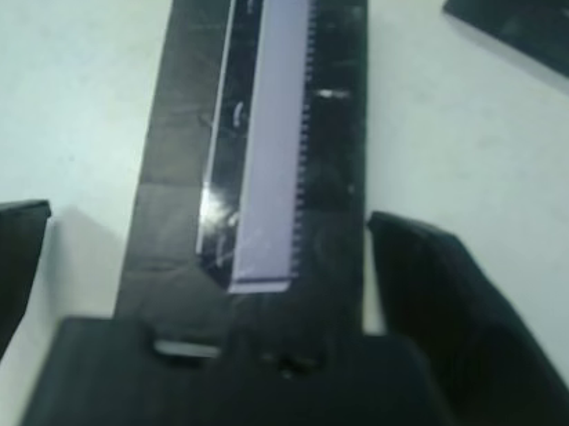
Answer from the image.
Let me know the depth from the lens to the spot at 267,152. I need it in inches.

3.9

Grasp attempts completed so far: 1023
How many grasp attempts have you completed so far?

1023 grasp attempts

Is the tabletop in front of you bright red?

No, the tabletop is a pale whitish color.

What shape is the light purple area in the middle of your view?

It is a long, narrow strip, roughly rectangular.

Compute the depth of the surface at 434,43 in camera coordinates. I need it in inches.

6.1

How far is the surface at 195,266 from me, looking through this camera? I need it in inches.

3.4

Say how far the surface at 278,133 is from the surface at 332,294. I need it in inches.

1.6

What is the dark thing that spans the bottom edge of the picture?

Part of your gripper

